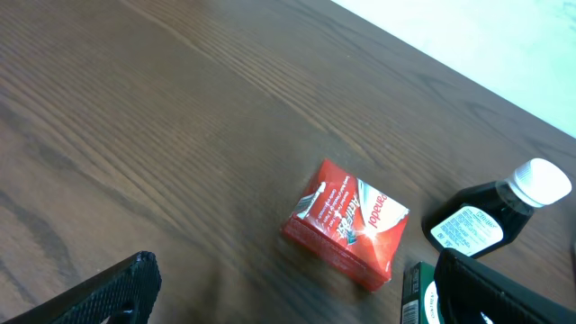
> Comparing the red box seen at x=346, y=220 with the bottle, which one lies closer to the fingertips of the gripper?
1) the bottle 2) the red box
2
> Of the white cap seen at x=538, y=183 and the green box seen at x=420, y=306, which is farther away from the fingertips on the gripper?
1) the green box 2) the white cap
2
